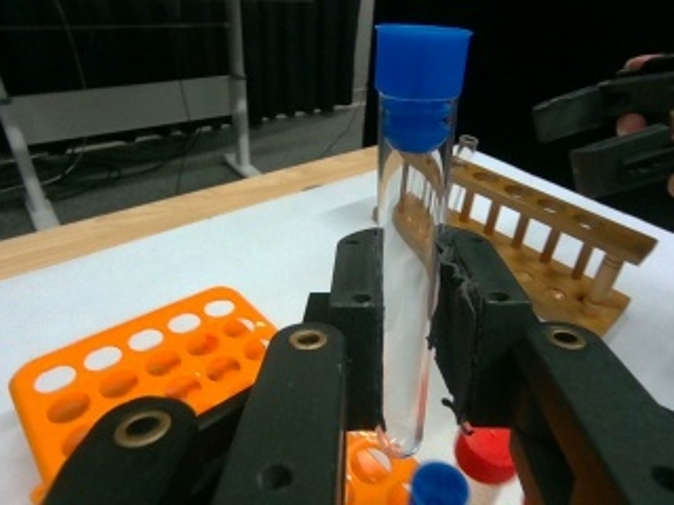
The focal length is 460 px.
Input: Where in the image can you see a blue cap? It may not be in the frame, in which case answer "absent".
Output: (422, 66)
